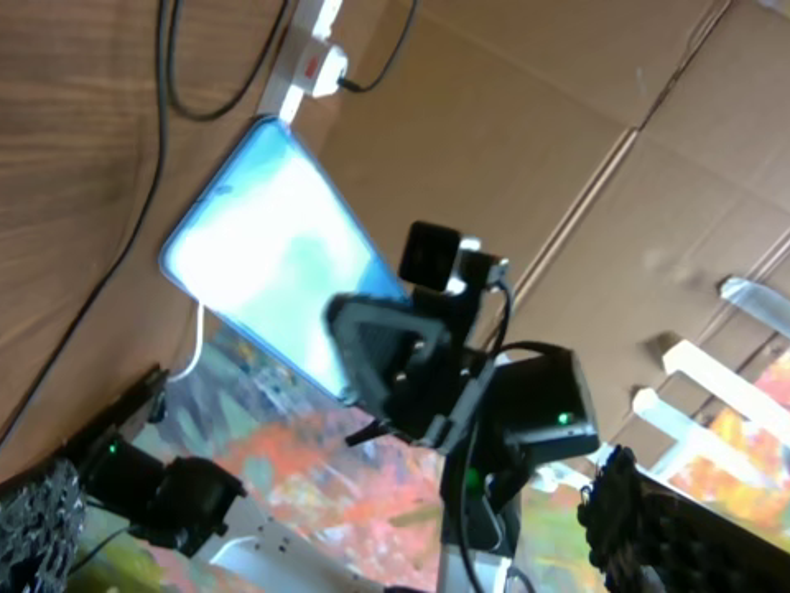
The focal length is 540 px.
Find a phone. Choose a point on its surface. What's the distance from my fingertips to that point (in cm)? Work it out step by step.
Where the fingertips would meet: at (340, 487), depth ≈ 9.5 cm
Phone: at (269, 249), depth ≈ 22.4 cm
Forward = object depth - fingertip depth = 22.4 - 9.5 = 12.9 cm
Right of the fingertips ≈ -3.1 cm
Down from the fingertips ≈ -5.4 cm
Straight-line distance = sqrt(forward^2 + right^2 + down^2) = sqrt(12.9^2 + (-3.1)^2 + (-5.4)^2) = 14.3 cm
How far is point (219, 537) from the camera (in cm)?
51.1
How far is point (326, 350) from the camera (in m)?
0.27
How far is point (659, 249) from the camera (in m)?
0.87
